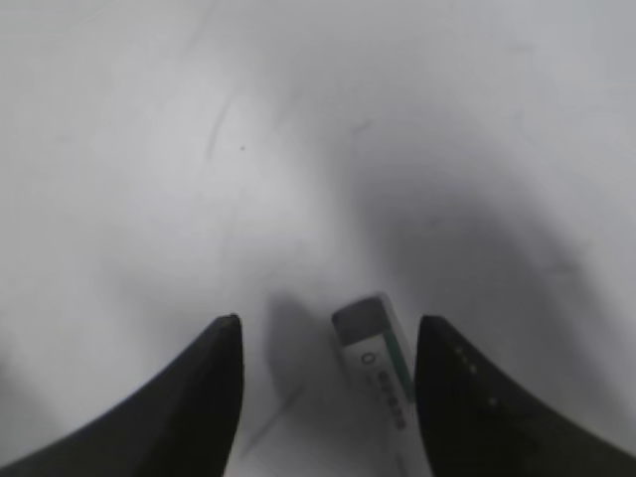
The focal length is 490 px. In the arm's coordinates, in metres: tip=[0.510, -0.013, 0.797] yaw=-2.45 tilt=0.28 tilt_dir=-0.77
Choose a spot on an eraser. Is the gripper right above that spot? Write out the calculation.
Eraser: at (375, 359)
Spot straight below the gripper: (330, 335)
Offset right in the image ≈ 0.013 m
Offset up in the image ≈ -0.007 m
Image right, in the arm's axes = (cos(yaw), sin(yaw)) = (cos(-2.45), sin(-2.45)) = (-0.770, -0.638)
Image up, in the arm's axes = (-sin(yaw), cos(yaw)) = (0.638, -0.770)
Move = offset right × image right + offset up × image up = 0.013 × (-0.770, -0.638) + (-0.007) × (0.638, -0.770) = (-0.014, -0.003) m
Target = tip + move = (0.510, -0.013) + (-0.014, -0.003) = (0.496, -0.016) m
Distance to move = √((-0.014)² + (-0.003)²) = 0.014 m
Lined up (within 0.02 m)? 0.014 < 0.02, so yes
